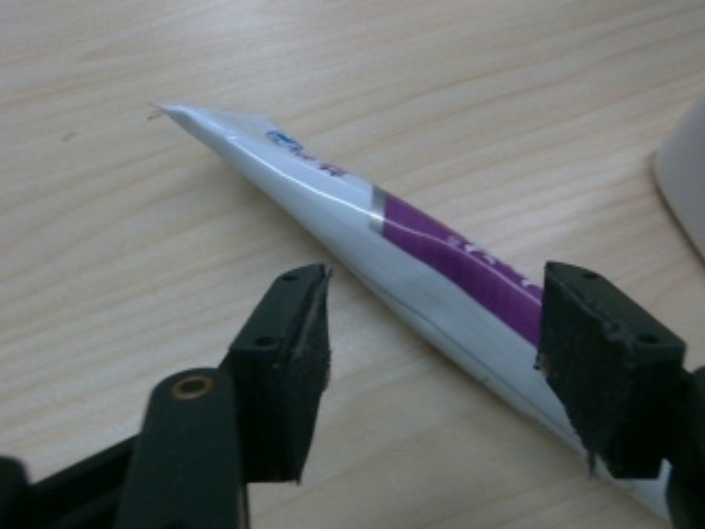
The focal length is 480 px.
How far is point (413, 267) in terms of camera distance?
0.13 meters

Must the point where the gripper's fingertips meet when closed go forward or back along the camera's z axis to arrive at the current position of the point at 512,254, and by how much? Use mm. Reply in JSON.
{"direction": "forward", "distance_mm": 48}

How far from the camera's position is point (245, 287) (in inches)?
6.42

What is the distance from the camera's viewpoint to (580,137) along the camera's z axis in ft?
0.58

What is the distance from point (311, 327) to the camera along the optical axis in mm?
86

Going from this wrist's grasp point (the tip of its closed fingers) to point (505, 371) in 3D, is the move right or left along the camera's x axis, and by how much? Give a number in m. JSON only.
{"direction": "right", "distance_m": 0.021}

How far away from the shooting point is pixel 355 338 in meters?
0.15

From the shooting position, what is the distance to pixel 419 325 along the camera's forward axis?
0.462 ft

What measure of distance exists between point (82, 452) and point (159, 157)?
103 mm

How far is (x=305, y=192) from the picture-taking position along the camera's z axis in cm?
13.5

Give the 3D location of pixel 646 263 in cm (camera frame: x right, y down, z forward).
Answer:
(10.1, 0.0, 15.5)

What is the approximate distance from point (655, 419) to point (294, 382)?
0.06 metres

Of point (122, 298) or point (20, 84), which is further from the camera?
point (20, 84)

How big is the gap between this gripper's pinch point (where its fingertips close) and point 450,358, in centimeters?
4.3

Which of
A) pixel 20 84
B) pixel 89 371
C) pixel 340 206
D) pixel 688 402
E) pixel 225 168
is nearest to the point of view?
pixel 688 402

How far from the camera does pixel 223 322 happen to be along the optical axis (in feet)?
0.52

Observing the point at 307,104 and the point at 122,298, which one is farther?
the point at 307,104

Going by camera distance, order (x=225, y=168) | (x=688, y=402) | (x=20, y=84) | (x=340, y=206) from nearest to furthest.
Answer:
(x=688, y=402) < (x=340, y=206) < (x=225, y=168) < (x=20, y=84)

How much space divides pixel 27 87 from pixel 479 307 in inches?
7.74

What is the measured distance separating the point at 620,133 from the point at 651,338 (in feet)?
0.45

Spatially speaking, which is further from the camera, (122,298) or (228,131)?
(122,298)

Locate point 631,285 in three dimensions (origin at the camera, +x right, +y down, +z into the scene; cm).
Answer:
(9.4, 0.7, 15.3)

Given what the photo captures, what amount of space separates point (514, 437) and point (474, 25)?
0.17m

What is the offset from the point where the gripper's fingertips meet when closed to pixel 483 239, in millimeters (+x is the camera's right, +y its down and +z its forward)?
(25, -16, 51)

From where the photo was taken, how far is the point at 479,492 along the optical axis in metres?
0.13

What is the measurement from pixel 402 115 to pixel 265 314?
12.7cm

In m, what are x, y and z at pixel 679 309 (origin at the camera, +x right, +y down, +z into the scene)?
(0.109, 0.015, 0.148)
